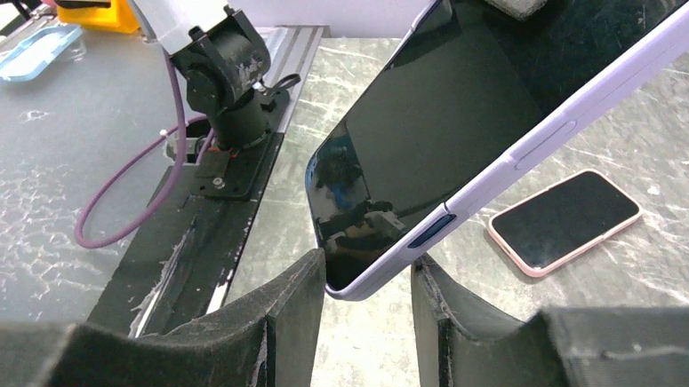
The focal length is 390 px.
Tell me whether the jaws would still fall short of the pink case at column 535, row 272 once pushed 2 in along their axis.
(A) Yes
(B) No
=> (A)
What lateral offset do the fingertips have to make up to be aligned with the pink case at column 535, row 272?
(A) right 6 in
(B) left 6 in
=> (A)
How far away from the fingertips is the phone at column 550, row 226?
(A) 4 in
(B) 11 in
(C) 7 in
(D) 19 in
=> (B)
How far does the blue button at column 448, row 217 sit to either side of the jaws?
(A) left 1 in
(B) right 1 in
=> (B)
